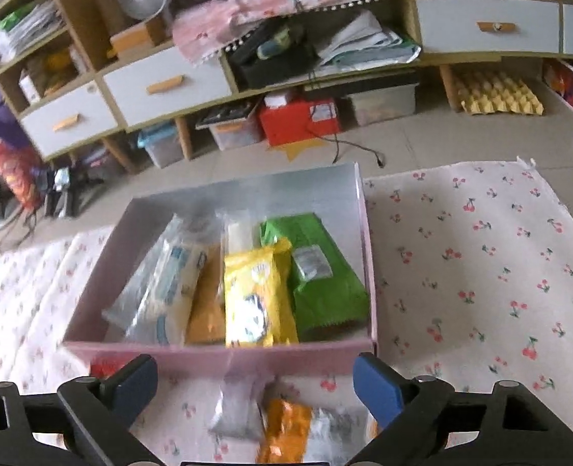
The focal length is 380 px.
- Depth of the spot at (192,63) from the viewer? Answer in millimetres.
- 952 millimetres
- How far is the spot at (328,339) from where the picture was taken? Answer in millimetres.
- 271 millimetres
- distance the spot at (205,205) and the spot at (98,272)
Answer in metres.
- 0.131 metres
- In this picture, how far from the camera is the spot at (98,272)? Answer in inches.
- 12.8 inches
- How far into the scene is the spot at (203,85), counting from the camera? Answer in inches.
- 39.9 inches
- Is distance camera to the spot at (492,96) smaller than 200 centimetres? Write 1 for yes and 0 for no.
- 1
